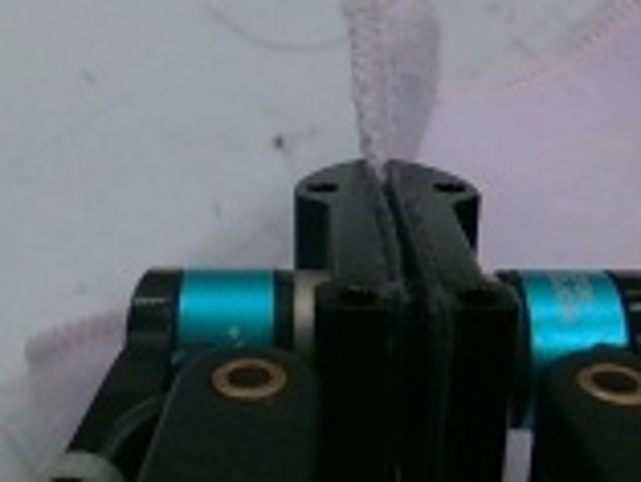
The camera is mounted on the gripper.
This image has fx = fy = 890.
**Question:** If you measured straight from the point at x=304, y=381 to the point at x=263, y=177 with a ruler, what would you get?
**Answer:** roughly 162 mm

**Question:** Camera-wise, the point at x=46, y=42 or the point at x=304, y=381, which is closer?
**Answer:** the point at x=304, y=381

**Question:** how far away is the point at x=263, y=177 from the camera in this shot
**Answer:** roughly 233 mm

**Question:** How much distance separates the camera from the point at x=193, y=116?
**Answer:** roughly 240 mm

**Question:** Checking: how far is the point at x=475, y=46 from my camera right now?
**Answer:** roughly 263 mm

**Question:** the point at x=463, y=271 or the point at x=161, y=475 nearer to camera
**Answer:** the point at x=161, y=475

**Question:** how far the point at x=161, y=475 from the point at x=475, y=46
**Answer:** roughly 222 mm

